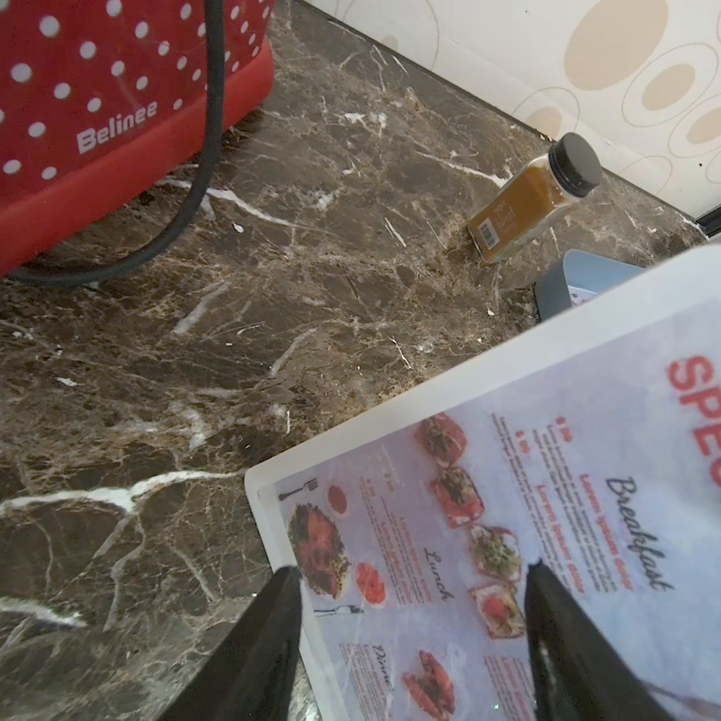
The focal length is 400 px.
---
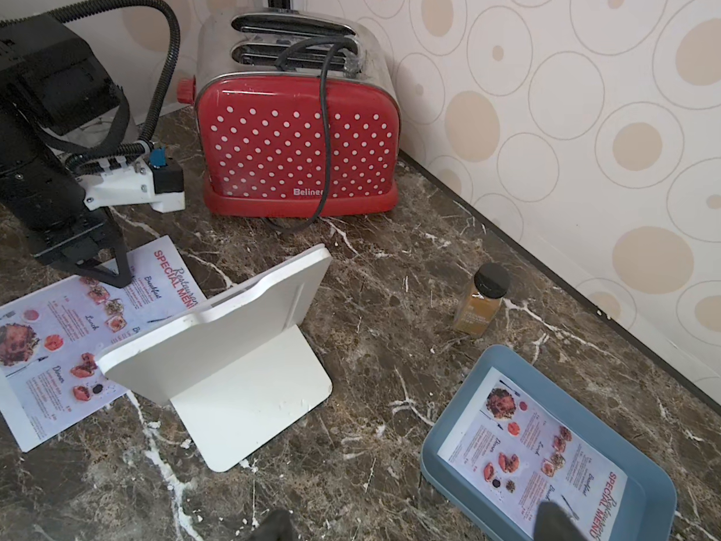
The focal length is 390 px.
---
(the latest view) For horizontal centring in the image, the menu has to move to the right.
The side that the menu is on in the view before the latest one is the right.
